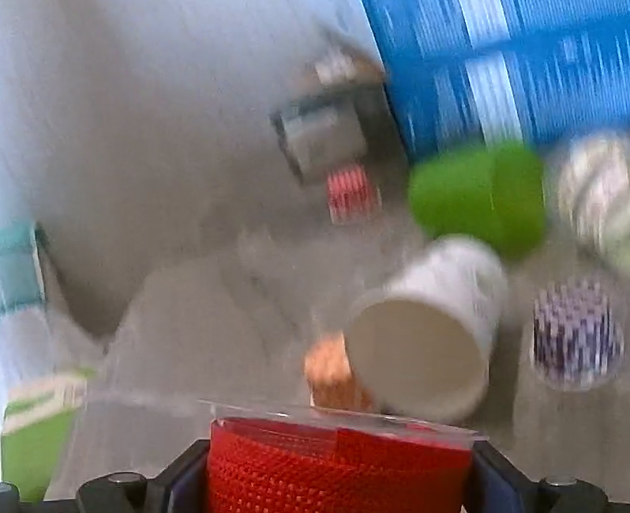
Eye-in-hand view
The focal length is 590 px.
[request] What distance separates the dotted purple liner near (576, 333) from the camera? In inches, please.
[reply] 10.0 inches
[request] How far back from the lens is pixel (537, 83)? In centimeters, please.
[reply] 50.1 centimeters
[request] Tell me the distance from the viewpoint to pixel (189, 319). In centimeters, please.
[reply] 47.2 centimeters
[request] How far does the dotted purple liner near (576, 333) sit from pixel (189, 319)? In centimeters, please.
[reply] 31.2 centimeters
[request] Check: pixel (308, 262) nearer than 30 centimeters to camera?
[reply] no
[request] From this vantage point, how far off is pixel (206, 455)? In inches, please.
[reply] 4.7 inches
